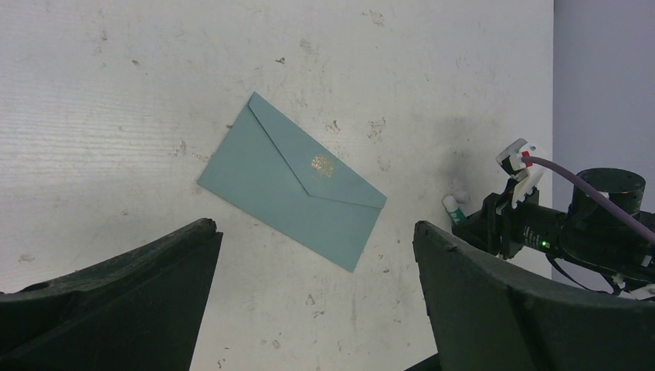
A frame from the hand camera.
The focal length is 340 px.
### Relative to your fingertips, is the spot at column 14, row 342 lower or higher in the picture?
lower

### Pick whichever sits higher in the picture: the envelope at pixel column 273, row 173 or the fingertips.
the envelope at pixel column 273, row 173

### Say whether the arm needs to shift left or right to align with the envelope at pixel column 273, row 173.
left

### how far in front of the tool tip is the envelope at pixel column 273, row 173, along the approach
about 15.9 centimetres

